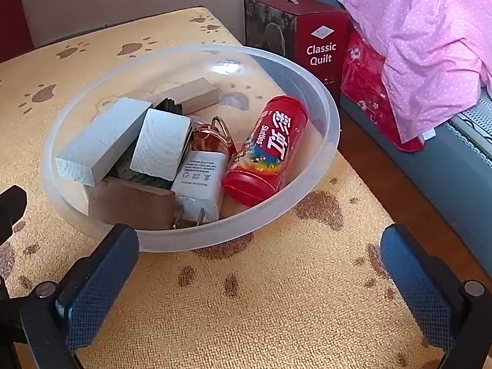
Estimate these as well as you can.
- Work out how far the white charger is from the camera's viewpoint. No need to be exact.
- 169 millimetres
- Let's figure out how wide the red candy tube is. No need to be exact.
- 32 millimetres
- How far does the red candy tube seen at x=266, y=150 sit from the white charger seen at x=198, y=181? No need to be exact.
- 46 millimetres
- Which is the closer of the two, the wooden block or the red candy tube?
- the red candy tube
